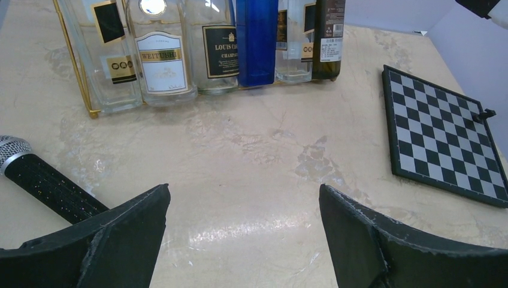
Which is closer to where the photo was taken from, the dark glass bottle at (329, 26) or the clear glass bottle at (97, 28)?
The clear glass bottle
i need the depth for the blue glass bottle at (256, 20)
44.5cm
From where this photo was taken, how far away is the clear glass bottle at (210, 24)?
39.9cm
